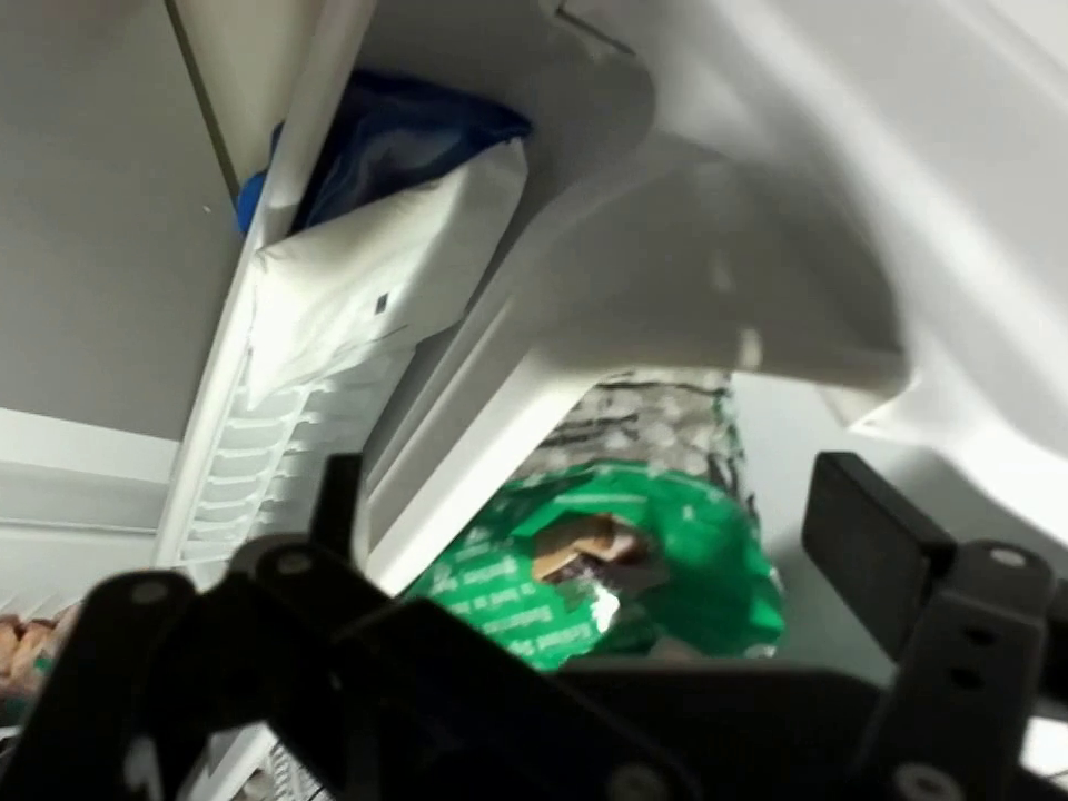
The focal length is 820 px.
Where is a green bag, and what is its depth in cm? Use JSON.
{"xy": [604, 563], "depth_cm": 24.8}
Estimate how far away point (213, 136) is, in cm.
119.6
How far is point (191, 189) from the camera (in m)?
1.032
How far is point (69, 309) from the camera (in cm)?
73.3
